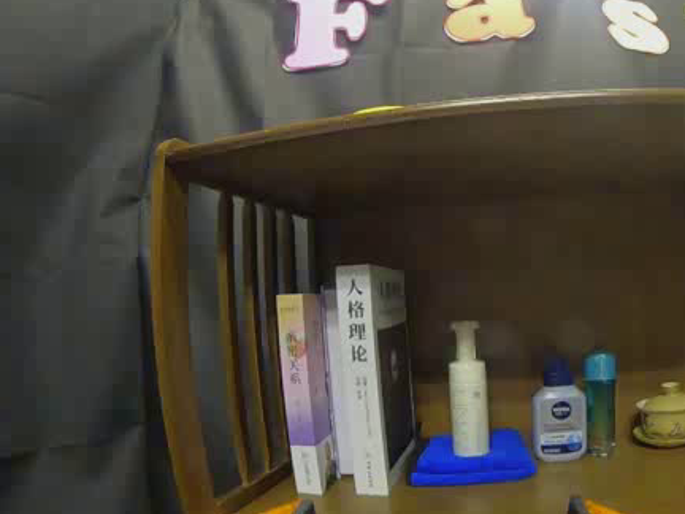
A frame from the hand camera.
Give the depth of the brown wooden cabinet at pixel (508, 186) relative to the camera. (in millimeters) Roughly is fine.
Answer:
587
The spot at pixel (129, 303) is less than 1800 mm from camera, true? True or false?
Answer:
true
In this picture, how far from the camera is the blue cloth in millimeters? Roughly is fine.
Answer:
486
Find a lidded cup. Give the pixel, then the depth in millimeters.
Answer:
(669, 416), 478 mm
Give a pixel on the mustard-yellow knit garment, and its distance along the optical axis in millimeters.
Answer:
mustard-yellow knit garment not visible
